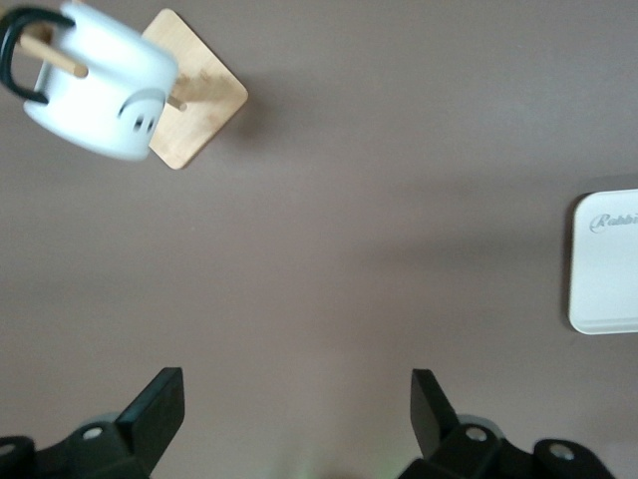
I'm checking: the rack located at (204,105) further than 1 metre from the camera? True or false? false
Estimate how far the rack located at (204,105) lies from the spot at pixel (277,332) in the physical scene. 0.364 metres
i need the depth for the spot at pixel (345,286) 0.607 metres
How far is the spot at pixel (609,174) located from the spot at pixel (6,166)? 0.902 metres
Report the depth value at the spot at pixel (277,332). 0.629 metres
In three-dimensional space, how far apart are the spot at pixel (588,56) and the spot at pixel (415,269)? 0.374 metres
